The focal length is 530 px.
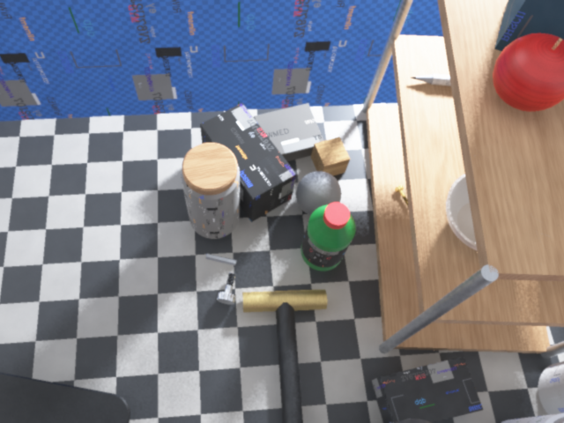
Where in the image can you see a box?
(254, 160)

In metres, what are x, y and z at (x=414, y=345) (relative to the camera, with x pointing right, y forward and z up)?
(0.171, 0.697, -0.172)

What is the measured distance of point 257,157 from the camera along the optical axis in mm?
722

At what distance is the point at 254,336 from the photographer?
27.54 inches

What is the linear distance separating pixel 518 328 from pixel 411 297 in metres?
0.142

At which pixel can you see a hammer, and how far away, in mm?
[286,338], 676 mm

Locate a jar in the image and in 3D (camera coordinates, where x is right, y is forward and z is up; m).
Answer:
(211, 189), at (-0.082, 0.616, 0.025)

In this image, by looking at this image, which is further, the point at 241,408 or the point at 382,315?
the point at 382,315

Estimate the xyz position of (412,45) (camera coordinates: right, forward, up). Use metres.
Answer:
(0.170, 0.705, 0.217)

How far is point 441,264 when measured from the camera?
580 millimetres

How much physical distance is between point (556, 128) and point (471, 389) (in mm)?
333

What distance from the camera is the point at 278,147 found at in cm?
79.0

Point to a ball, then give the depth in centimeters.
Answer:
(317, 191), 72.6 centimeters

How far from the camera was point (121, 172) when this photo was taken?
0.783m

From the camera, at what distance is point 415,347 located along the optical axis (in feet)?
2.289

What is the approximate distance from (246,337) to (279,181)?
0.210 meters

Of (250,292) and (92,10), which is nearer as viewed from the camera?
(250,292)

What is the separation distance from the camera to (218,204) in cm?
64.8

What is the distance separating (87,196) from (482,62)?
54.8 cm

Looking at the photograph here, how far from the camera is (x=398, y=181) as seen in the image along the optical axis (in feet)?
2.610

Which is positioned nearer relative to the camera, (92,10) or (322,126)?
(322,126)
